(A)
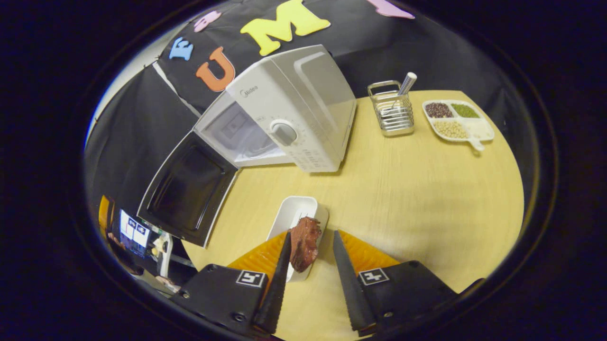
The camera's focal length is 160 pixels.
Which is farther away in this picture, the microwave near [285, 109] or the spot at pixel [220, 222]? spot at pixel [220, 222]
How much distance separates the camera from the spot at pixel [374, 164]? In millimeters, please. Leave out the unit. 255
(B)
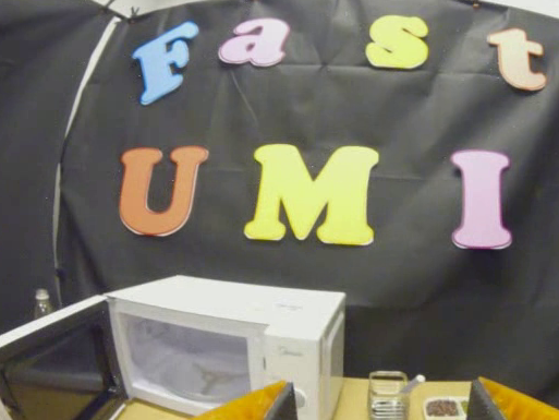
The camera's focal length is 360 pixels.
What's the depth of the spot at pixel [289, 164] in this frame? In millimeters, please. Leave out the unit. 965
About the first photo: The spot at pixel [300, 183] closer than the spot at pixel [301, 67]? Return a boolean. false
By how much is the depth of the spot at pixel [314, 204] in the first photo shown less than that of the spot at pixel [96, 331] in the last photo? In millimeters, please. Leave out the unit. 329
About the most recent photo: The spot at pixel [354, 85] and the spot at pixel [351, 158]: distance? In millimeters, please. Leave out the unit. 252
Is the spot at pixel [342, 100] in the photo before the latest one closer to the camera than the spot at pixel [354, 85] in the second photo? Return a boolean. true
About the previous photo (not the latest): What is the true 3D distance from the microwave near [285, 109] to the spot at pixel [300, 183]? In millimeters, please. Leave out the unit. 187
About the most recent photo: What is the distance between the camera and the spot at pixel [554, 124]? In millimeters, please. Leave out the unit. 738
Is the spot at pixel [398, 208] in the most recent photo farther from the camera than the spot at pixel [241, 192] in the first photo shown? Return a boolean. true
